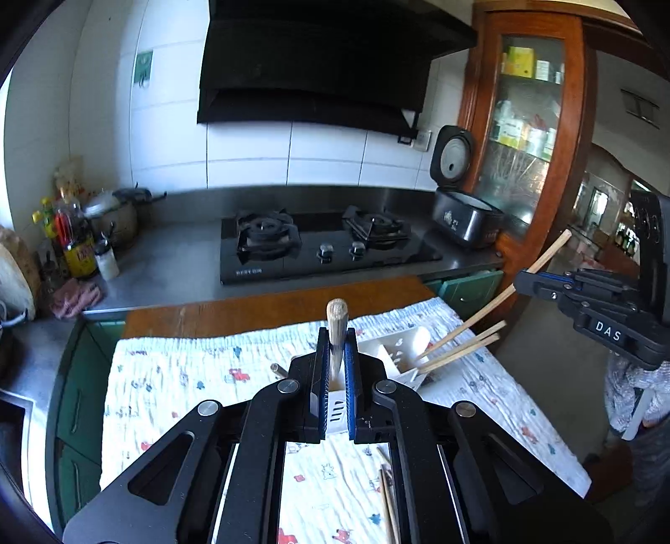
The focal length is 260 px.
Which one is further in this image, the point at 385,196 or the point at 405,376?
the point at 385,196

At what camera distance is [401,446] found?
51 mm

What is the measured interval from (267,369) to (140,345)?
273mm

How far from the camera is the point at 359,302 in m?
0.608

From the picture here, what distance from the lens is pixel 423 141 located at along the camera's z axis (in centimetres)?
109.1

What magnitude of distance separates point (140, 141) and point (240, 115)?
0.407m

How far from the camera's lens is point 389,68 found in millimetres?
756

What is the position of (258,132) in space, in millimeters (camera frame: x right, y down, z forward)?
(-299, -515, 838)

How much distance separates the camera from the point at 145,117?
2.021 feet

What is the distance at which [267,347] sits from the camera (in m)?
0.453

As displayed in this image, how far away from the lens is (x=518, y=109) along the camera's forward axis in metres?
0.802

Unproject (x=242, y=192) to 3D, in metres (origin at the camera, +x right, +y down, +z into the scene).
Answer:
(-0.370, -0.303, 0.923)

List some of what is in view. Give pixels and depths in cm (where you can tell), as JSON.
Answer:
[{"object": "chopstick", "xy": [490, 308]}, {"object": "rice cooker", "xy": [461, 218], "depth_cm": 93.8}, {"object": "white slotted utensil holder", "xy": [398, 356]}, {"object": "wooden table", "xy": [251, 310], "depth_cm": 53.7}, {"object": "printed cloth", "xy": [189, 377], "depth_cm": 36.6}, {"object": "gas hob", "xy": [323, 247], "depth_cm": 77.0}]

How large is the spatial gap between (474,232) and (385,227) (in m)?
0.371

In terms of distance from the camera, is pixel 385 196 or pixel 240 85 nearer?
pixel 240 85

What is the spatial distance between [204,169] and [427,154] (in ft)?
3.339

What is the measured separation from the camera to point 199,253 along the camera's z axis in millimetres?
709

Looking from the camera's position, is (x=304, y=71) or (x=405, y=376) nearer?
(x=405, y=376)
